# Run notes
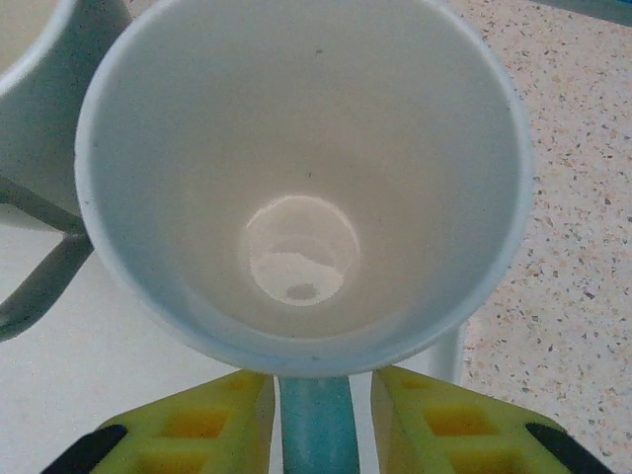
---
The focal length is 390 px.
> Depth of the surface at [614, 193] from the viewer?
Close to 0.191 metres.
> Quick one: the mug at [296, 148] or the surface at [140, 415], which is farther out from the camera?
The mug at [296, 148].
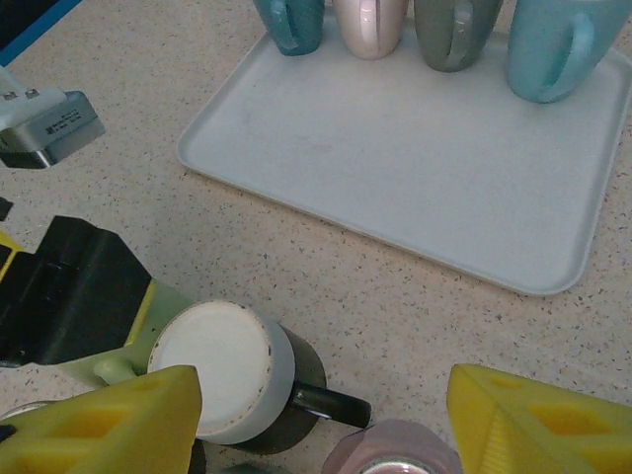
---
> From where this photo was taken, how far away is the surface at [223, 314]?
Depth: 0.205 metres.
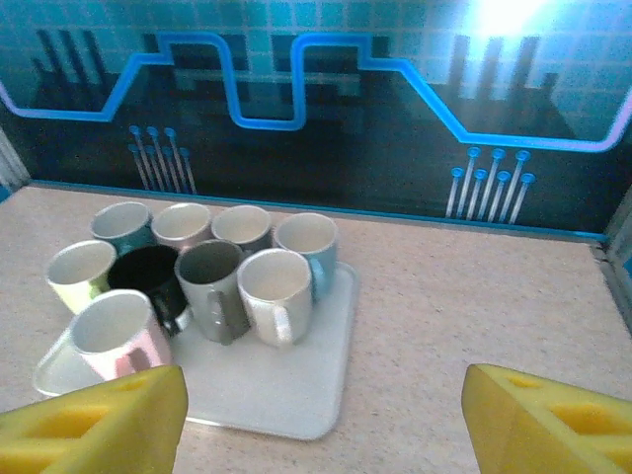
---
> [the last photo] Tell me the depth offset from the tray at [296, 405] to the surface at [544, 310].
0.089 metres more distance.
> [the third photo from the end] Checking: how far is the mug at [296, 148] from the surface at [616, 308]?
Around 0.166 metres, point to point.
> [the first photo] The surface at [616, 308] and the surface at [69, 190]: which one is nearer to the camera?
Pretty sure it's the surface at [69, 190].
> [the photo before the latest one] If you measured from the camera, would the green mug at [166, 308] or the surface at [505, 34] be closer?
The green mug at [166, 308] is closest.
